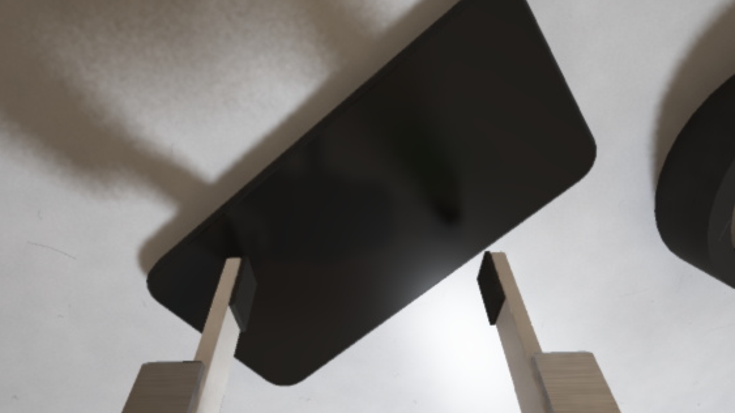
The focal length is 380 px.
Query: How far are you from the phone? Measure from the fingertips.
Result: about 28 millimetres
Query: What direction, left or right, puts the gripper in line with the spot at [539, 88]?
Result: right
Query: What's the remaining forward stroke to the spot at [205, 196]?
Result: about 20 millimetres
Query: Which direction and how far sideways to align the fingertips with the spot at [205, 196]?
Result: 56 millimetres to the left
